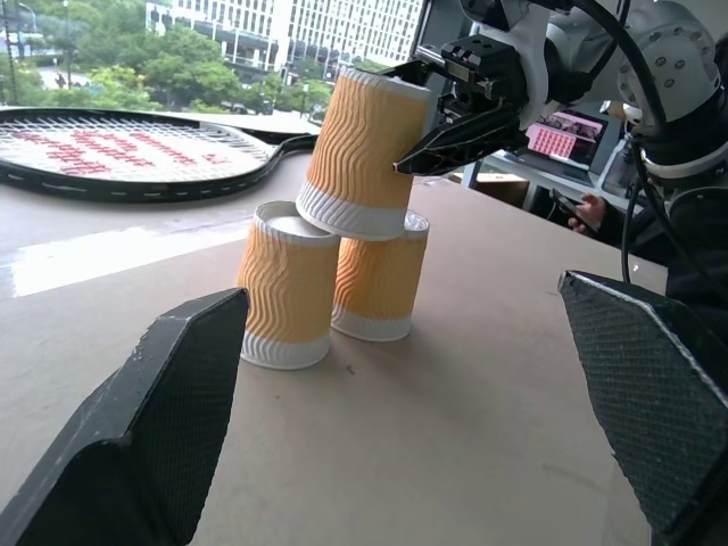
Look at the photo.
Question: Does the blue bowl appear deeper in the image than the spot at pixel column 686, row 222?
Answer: not in the image

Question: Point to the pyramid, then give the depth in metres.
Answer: column 342, row 228, 0.263 meters

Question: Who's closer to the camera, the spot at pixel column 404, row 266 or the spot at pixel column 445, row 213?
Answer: spot at pixel column 404, row 266

